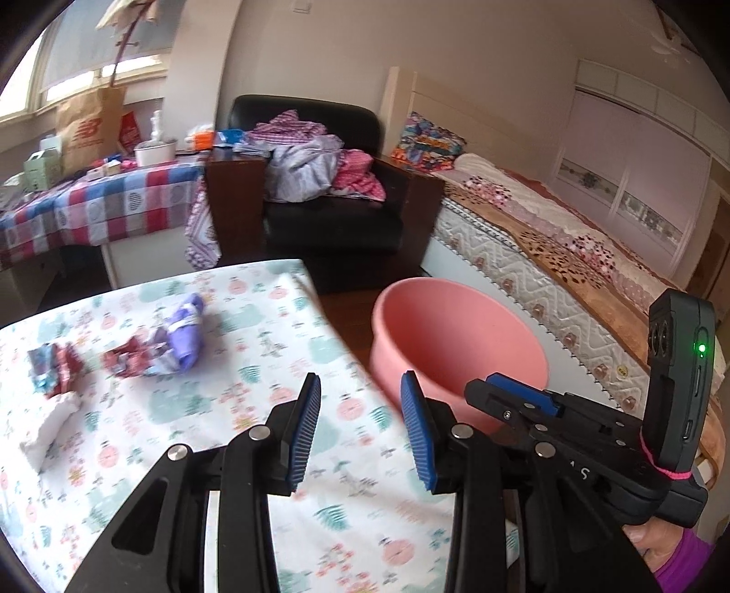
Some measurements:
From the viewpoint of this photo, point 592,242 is 32.5 inches away.
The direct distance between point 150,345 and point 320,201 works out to 35.4 inches.
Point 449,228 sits 44.3 inches from the camera.
